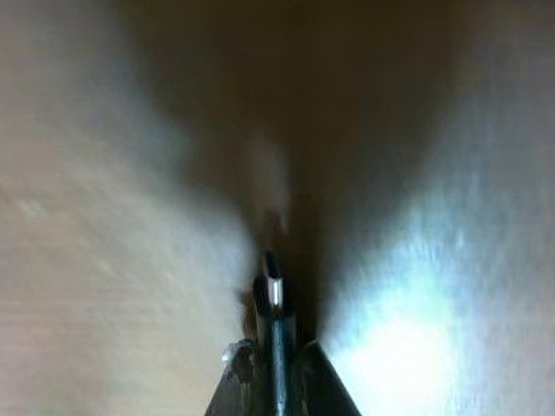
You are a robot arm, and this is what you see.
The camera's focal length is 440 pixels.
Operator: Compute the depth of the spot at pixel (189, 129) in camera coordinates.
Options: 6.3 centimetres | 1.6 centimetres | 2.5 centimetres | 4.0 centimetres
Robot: 6.3 centimetres
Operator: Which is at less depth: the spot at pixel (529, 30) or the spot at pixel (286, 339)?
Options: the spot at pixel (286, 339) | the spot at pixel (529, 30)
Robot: the spot at pixel (529, 30)
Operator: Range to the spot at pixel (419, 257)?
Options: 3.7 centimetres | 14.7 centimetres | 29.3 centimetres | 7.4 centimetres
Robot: 7.4 centimetres
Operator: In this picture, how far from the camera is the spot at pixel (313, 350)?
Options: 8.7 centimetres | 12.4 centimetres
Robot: 8.7 centimetres
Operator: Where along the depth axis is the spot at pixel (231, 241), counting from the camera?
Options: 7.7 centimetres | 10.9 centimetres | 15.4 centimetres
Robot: 7.7 centimetres
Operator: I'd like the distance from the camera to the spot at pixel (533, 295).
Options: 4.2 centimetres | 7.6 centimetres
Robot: 7.6 centimetres
